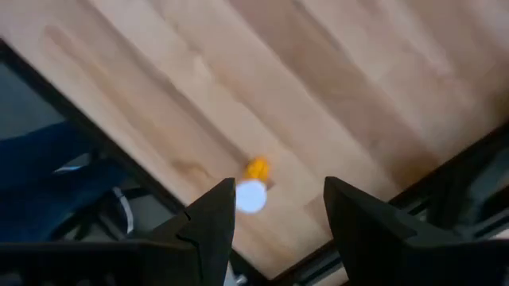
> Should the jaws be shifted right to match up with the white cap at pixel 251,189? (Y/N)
N.
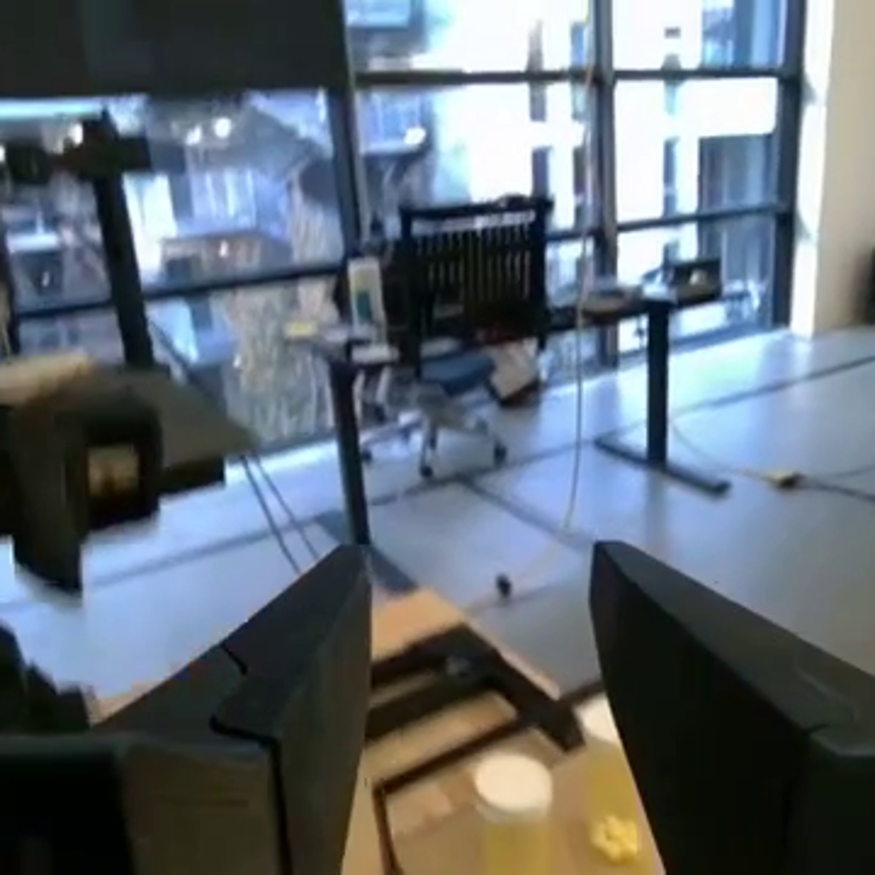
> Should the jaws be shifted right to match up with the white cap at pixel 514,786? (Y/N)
Y.
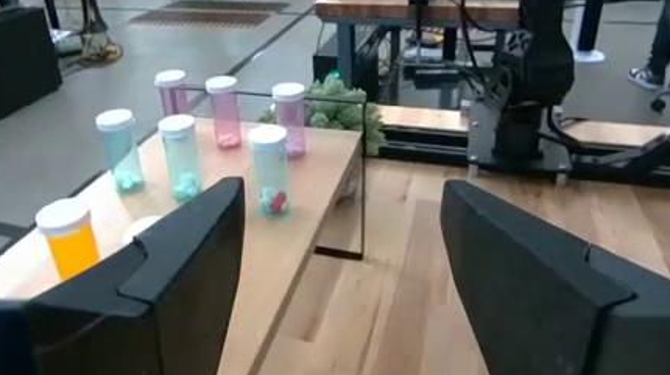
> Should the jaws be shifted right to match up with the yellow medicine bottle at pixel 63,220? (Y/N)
N.
